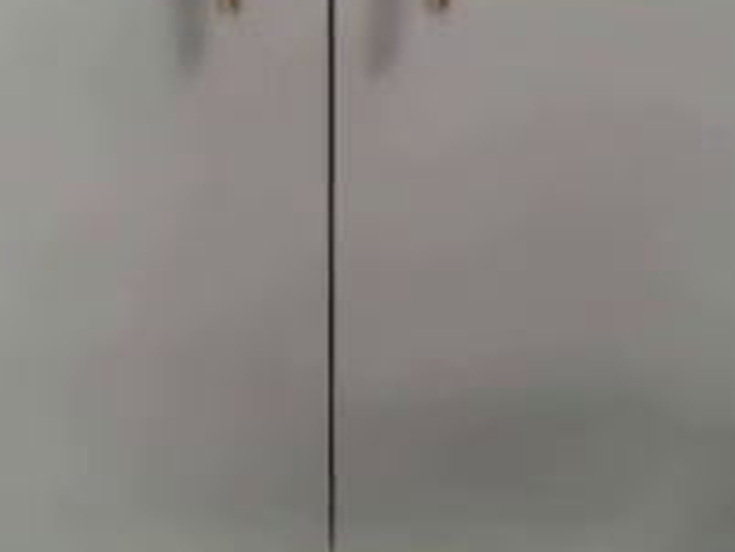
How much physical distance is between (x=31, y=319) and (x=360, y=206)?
0.172 meters

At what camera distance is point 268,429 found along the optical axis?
0.640 m

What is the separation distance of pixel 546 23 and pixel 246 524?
0.365m

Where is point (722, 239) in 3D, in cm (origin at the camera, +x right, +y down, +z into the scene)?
(16.3, -1.7, 56.5)

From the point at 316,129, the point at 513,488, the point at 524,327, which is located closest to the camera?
the point at 316,129

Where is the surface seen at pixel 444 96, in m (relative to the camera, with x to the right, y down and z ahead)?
(0.030, -0.074, 0.496)

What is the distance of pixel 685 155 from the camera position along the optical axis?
1.732ft

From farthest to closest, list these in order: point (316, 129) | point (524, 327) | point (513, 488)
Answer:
point (513, 488), point (524, 327), point (316, 129)

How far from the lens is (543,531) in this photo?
2.379 feet

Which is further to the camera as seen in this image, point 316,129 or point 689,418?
point 689,418

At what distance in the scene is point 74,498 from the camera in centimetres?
67.3

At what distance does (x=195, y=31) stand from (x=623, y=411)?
323mm

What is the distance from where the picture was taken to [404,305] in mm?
581

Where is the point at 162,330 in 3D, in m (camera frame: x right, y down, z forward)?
(-0.103, 0.027, 0.582)

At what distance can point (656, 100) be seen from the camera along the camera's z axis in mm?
506

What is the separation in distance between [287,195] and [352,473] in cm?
21.0

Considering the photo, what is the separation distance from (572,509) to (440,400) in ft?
0.437

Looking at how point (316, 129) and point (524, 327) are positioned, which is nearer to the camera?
point (316, 129)

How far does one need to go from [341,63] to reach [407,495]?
0.987 feet

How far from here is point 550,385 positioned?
2.067 feet

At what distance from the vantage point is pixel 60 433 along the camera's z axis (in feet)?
2.067

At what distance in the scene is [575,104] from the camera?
0.504 meters
